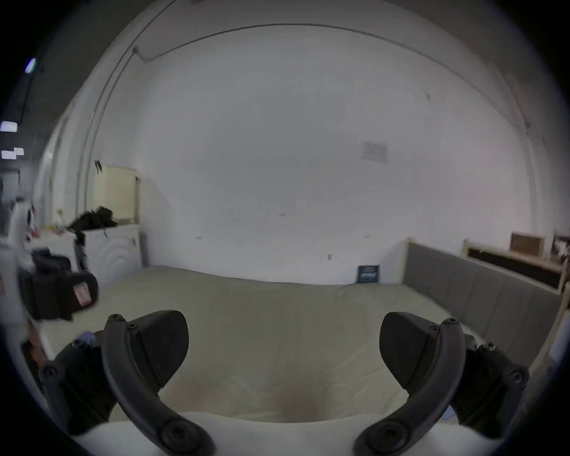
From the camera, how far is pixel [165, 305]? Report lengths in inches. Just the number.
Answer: 27.2
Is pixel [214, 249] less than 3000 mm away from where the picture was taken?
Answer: Yes.
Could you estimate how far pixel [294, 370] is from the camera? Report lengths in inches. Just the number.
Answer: 15.5
